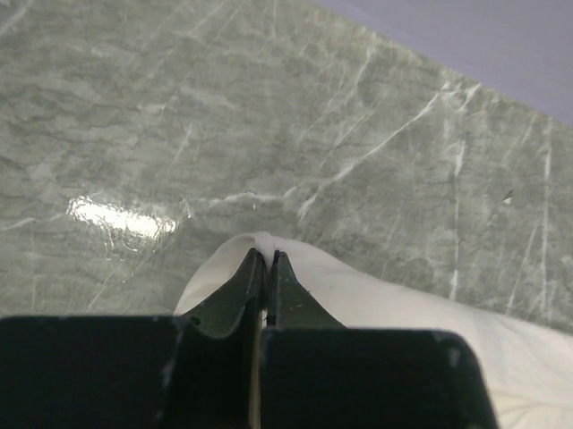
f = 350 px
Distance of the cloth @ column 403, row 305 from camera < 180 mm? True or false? False.
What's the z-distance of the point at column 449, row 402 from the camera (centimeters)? 2.9 cm.
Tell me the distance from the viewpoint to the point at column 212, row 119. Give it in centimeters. 24.0 cm.
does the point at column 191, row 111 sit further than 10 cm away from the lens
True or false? True.
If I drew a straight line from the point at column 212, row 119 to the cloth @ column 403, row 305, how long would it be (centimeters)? 19.3 cm.
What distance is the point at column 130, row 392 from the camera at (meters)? 0.030 m.
